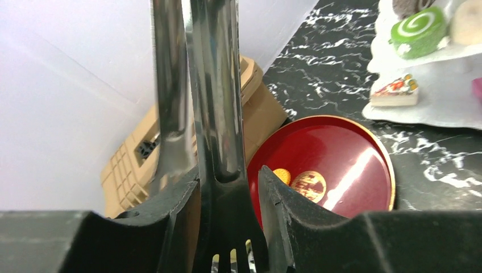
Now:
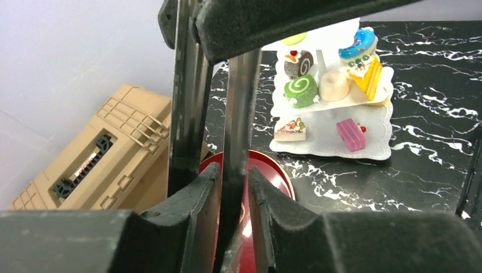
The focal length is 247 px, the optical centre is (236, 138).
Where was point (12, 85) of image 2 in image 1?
[103, 53]
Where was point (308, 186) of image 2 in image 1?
[415, 166]
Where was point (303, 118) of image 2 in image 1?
[416, 75]
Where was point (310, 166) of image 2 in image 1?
[420, 140]
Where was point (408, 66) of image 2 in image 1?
out of view
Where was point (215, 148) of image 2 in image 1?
[294, 114]
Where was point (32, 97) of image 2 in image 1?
[120, 64]
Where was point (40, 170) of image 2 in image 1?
[130, 132]
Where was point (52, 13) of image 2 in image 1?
out of view
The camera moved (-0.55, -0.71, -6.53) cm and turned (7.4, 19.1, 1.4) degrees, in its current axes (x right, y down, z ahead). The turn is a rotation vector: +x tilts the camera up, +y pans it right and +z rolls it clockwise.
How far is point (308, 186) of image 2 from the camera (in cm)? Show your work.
Same point in image 1: (415, 166)
Lens distortion: small
With the camera's turn undone = (415, 166) rotated by (-7.4, -19.1, -1.4) degrees = (314, 189)
Disparity in x = 314 - 308 = 6 px, too small to triangulate
Depth by eye ≈ 51.2 cm
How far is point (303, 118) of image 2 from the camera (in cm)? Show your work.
Same point in image 1: (416, 75)
Lens distortion: small
With the camera's turn undone = (416, 75) rotated by (-7.4, -19.1, -1.4) degrees = (308, 113)
Disparity in x = 308 - 303 = 5 px, too small to triangulate
Depth by eye ≈ 59.8 cm
